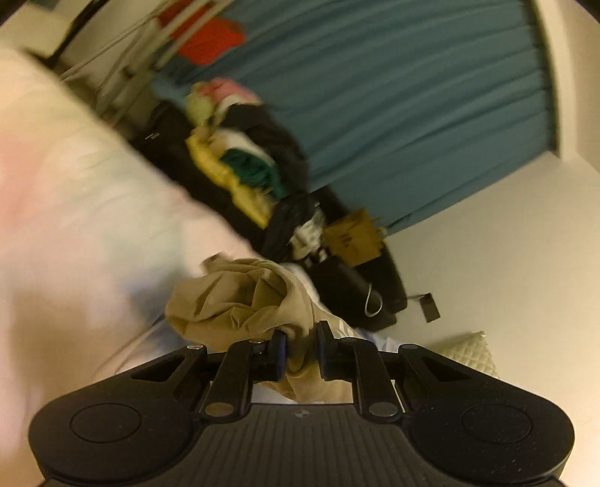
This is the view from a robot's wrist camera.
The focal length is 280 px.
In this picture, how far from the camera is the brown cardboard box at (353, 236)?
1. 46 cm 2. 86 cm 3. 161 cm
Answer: 3
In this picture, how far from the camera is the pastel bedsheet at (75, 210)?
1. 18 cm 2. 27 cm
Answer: 2
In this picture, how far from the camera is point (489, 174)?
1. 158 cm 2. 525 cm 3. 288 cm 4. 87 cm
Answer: 1
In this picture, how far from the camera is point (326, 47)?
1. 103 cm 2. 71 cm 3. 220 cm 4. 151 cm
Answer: 1
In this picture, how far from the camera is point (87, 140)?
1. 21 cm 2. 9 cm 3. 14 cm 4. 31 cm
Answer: 4
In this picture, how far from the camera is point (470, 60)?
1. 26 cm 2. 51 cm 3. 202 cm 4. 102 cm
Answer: 4
